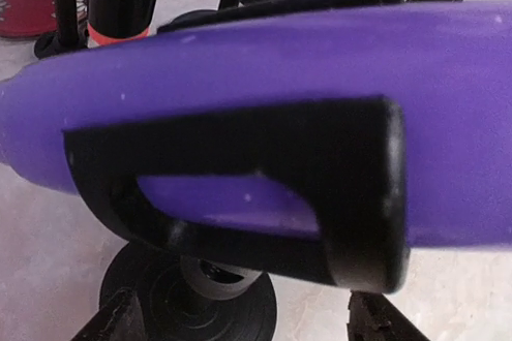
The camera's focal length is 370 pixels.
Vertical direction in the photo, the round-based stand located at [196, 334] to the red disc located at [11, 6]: up.
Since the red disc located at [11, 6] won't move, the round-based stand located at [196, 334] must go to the left in the image to meet it.
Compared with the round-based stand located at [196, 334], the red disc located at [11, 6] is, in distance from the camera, farther.
